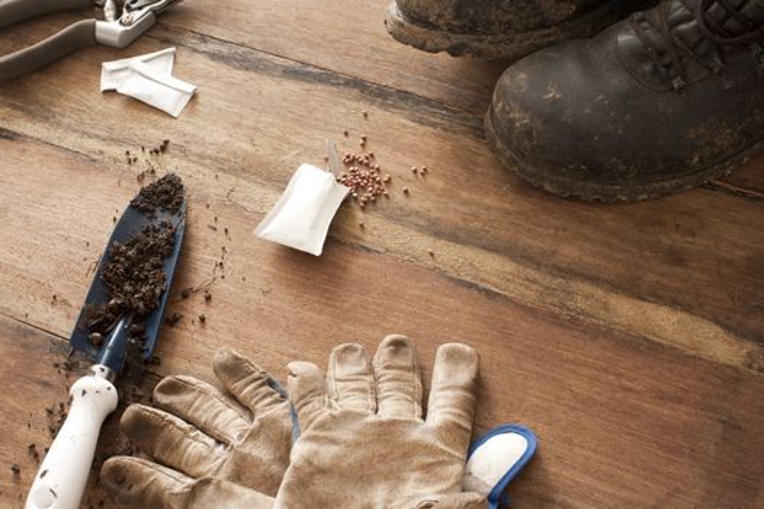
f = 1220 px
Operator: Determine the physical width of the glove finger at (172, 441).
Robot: The physical width of the glove finger at (172, 441) comes out to 1.3 in.
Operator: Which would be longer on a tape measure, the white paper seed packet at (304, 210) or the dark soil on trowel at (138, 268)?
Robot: By real-world size, the winner out of the white paper seed packet at (304, 210) and the dark soil on trowel at (138, 268) is the dark soil on trowel.
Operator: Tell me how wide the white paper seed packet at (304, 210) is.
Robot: Width-wise, the white paper seed packet at (304, 210) comes in at 1.6 in.
